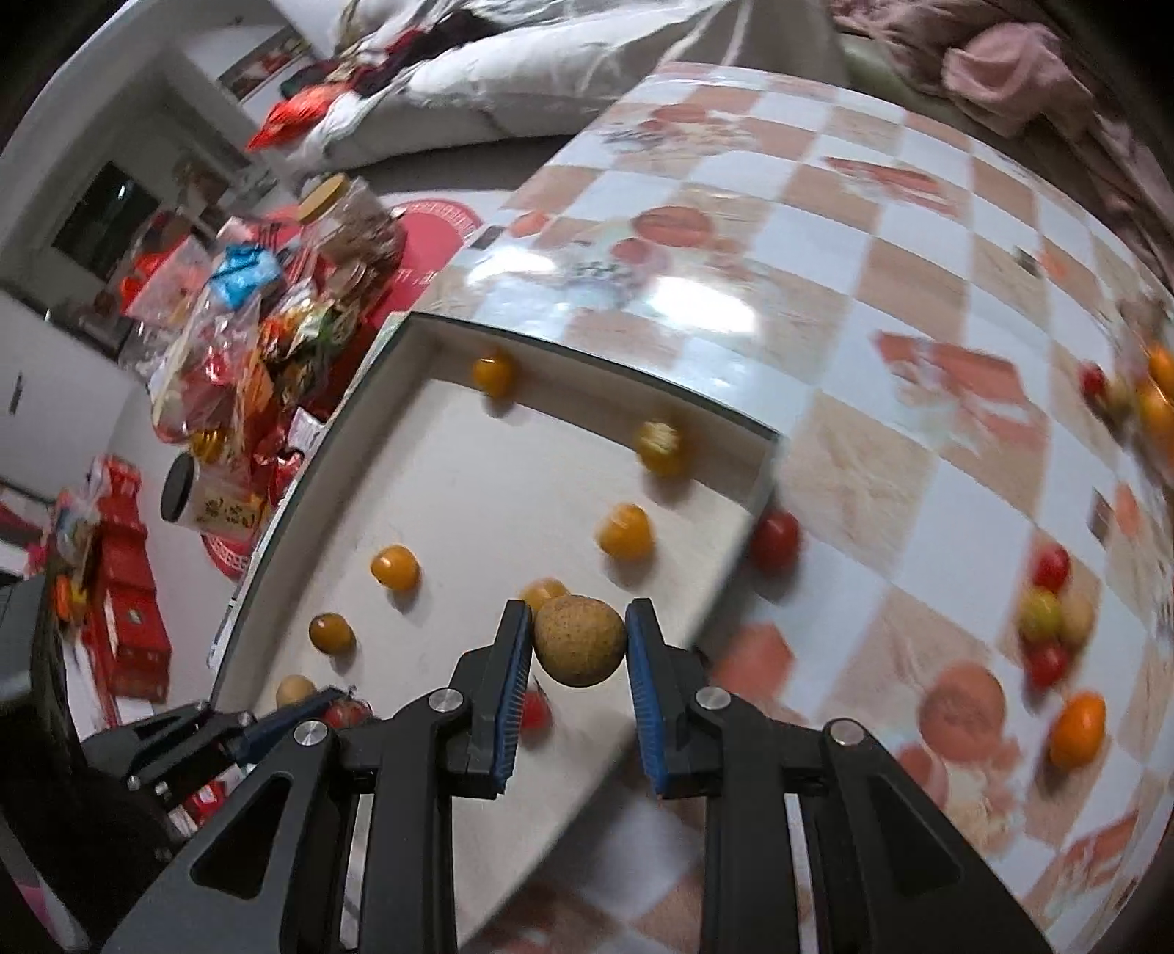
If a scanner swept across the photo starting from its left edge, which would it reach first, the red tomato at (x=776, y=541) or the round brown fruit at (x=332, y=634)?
The round brown fruit.
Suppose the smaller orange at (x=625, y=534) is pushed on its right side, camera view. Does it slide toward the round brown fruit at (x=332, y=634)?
Yes.
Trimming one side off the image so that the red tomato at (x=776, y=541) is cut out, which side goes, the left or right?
Right.
